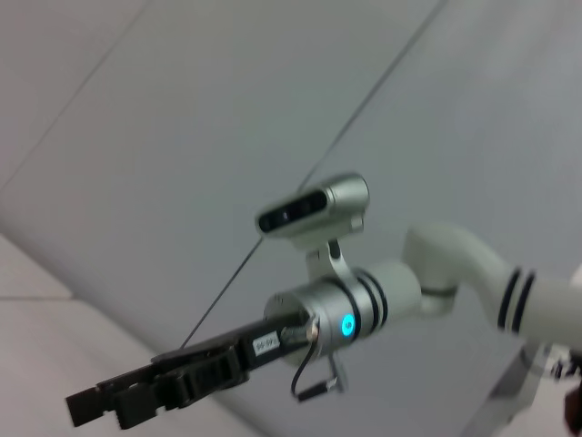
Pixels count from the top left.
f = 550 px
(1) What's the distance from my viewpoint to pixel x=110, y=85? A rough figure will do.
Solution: 85 centimeters
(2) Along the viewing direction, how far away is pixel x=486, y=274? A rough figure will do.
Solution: 48 centimeters
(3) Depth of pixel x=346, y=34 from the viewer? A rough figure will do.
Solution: 81 centimeters
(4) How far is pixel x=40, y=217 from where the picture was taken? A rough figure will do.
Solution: 84 centimeters
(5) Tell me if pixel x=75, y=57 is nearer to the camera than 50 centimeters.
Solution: No
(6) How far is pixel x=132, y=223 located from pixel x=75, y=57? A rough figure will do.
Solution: 28 centimeters
